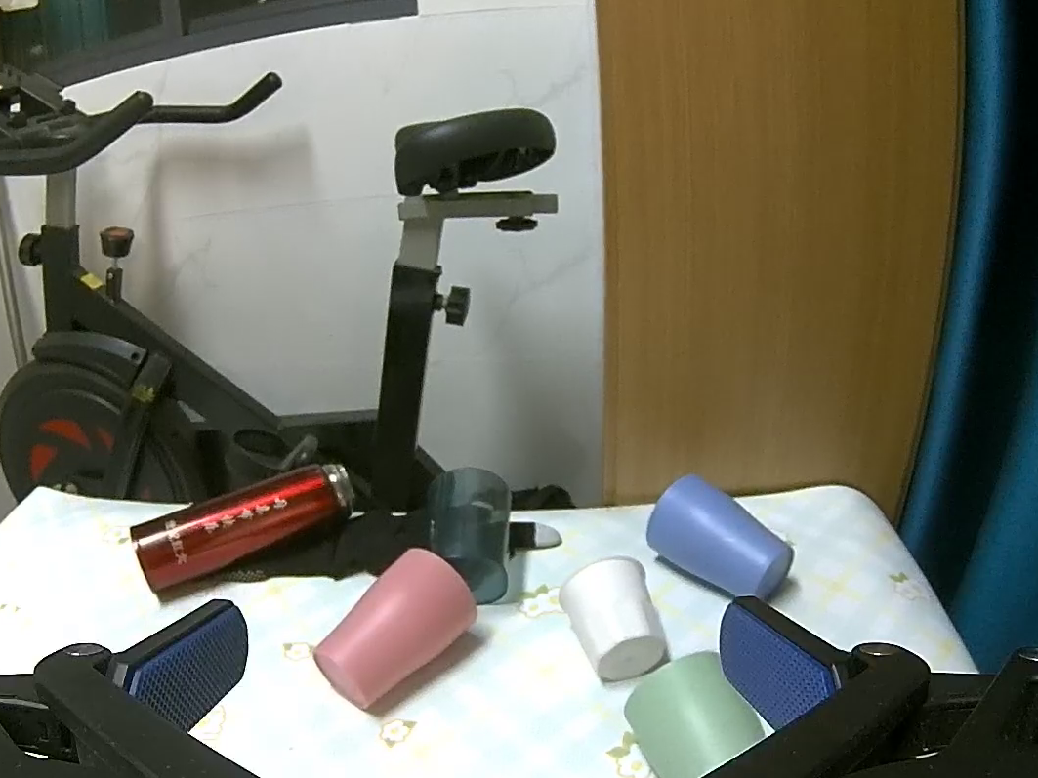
Passing an item from the spot of the pink cup at pixel x=395, y=636 to the spot of the blue cup at pixel x=720, y=534, which image direction does it move: left or right?
1. right
2. left
-> 1
If this photo were rotated 180 degrees, would the pink cup at pixel x=395, y=636 end up to the right or left of the white cup at pixel x=612, y=617?
1. left
2. right
-> 2
With a gradient filter shading the lower part of the frame, which of the blue cup at pixel x=720, y=534 or the green cup at pixel x=690, y=719 receives heavier shading?
1. the green cup
2. the blue cup
-> 1
